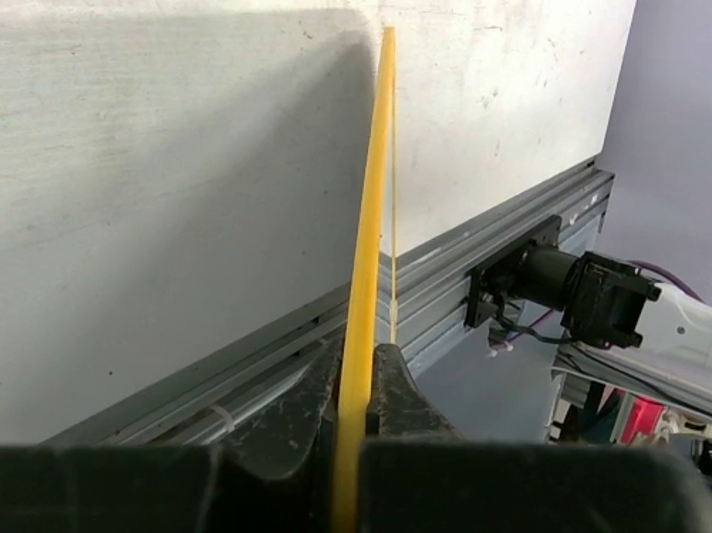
<question>I'm trying to figure out if the spot at (638, 85) or the spot at (253, 222) is closer to the camera. Which?</question>
<answer>That's the spot at (253, 222).</answer>
<question>Who is nearer to the camera, the spot at (43, 66) or the spot at (179, 216)?</question>
<answer>It looks like the spot at (43, 66) is nearer.</answer>
<question>depth from camera for the spot at (665, 273)
Use inches.</question>
<answer>Depth: 29.6 inches.</answer>
<question>depth of the spot at (473, 390)
Use inches.</question>
<answer>Depth: 25.4 inches.</answer>
<question>Estimate the distance that separates the spot at (73, 149) and the spot at (179, 216). Use inches.</question>
<answer>That's roughly 2.2 inches.</answer>
<question>For this image, is the spot at (73, 149) less than 13 inches away from the camera?</question>
<answer>yes</answer>
<question>The spot at (638, 85) and the spot at (473, 390): distance? Use inches.</question>
<answer>It comes to 17.9 inches.</answer>
